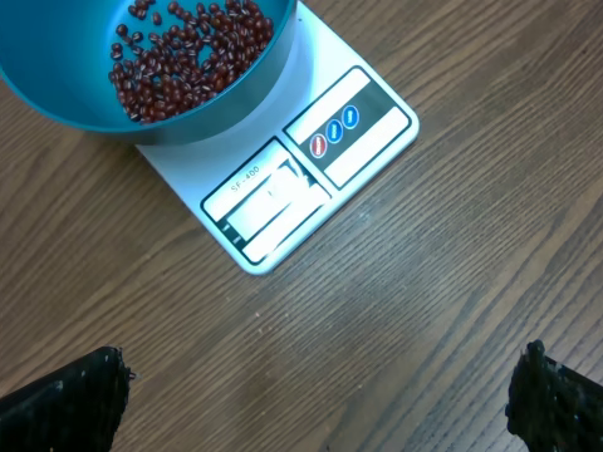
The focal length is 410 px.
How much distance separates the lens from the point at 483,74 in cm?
27.9

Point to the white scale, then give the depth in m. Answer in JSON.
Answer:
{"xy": [298, 188], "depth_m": 0.266}

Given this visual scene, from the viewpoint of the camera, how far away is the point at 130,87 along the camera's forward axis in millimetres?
264

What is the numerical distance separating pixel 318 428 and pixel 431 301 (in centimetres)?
10.7

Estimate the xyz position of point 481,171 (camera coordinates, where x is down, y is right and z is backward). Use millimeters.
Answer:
(-37, 122, -267)

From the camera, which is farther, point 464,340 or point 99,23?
point 99,23

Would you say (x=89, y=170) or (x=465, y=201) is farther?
(x=89, y=170)

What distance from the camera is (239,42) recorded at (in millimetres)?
261

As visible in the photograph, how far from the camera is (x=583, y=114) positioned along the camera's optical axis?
264 millimetres

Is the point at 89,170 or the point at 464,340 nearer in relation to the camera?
the point at 464,340

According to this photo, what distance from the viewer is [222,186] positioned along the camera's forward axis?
26.9 centimetres

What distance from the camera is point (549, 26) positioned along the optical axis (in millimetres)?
278

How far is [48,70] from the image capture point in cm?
23.7

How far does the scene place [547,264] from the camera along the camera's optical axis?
251mm

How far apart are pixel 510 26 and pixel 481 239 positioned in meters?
0.16

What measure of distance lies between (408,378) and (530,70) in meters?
0.23

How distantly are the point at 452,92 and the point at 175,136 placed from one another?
0.19m

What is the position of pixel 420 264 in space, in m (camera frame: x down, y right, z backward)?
(0.025, 0.078, -0.262)
